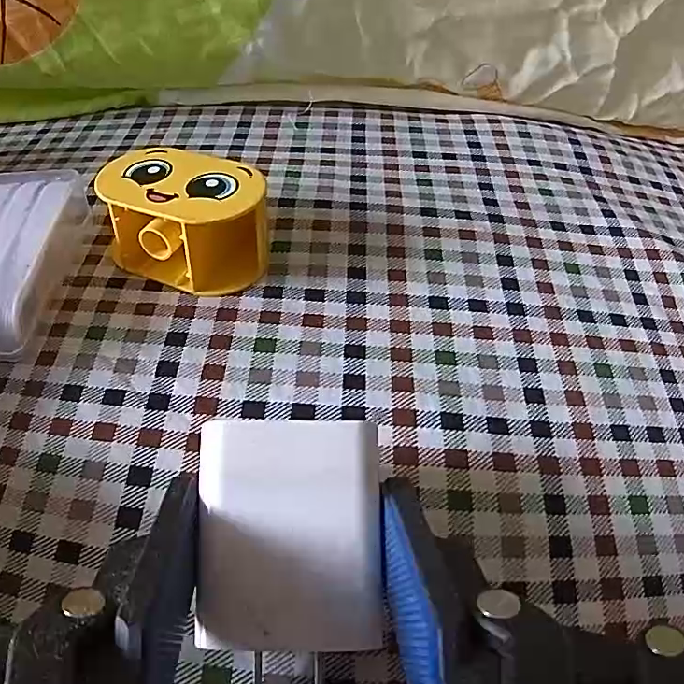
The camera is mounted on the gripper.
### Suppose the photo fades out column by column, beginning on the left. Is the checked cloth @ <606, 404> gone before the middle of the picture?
no

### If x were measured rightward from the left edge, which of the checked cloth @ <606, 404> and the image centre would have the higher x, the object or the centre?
the object

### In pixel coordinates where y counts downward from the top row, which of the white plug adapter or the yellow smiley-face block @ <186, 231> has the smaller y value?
the yellow smiley-face block

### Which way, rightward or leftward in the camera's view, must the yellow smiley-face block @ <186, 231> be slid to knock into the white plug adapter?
rightward

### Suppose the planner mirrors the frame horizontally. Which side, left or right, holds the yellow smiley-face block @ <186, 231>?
right

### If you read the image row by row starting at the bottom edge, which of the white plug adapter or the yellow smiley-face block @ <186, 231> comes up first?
the white plug adapter

